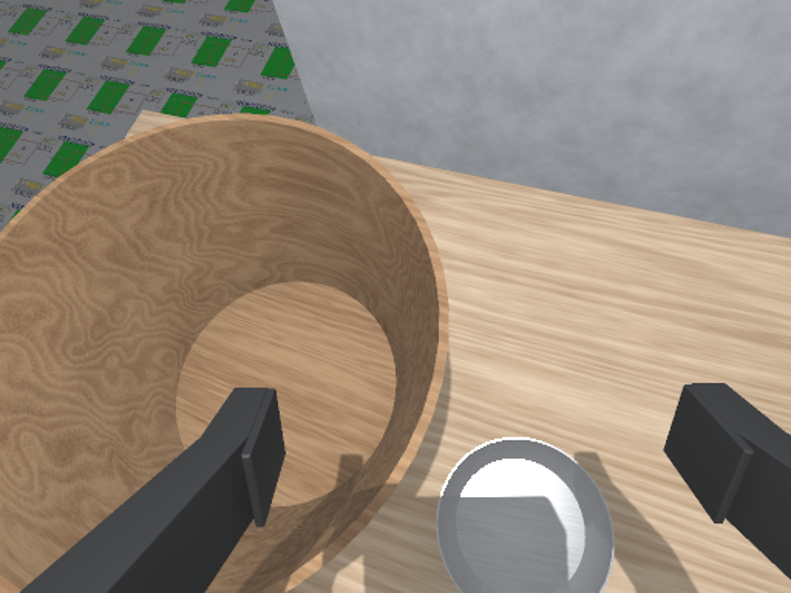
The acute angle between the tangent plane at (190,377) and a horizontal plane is 0 degrees.
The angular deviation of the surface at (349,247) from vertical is 13 degrees.
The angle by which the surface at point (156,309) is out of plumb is 13 degrees.
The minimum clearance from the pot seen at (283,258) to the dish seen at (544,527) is 4.2 centimeters.
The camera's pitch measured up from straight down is 23 degrees.
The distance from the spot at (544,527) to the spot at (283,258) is 25.9 centimeters.
